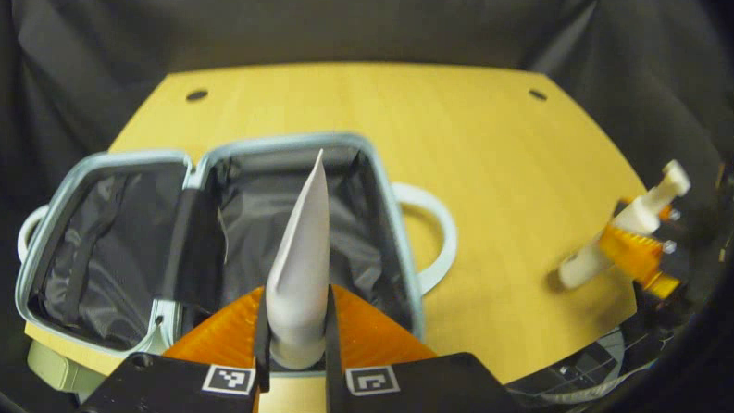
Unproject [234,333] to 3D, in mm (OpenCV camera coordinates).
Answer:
(-45, 56, 94)

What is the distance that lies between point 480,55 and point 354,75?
0.367 metres

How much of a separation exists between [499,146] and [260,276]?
1.545 feet

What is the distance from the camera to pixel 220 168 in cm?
34.5

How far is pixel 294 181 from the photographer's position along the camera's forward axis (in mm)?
381

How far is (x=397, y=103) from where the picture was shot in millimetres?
573

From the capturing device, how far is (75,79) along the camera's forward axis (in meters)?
0.432

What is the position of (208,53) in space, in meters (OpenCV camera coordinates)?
(-0.361, -0.406, 0.534)

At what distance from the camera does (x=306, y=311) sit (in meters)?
0.103

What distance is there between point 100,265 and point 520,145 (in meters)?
0.714

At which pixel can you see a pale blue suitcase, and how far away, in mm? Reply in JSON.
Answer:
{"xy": [400, 261], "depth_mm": 277}

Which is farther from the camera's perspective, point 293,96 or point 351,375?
point 293,96

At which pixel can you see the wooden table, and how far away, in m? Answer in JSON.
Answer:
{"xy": [489, 141], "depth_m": 0.521}

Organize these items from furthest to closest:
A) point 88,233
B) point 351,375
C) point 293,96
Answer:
point 293,96
point 88,233
point 351,375

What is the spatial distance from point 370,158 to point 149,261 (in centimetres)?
30.1

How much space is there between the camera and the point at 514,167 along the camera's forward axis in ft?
1.586

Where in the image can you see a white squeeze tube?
[301, 261]

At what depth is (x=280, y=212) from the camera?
1.153 ft

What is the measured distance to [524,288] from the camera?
1.124 feet

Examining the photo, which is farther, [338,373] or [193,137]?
[193,137]
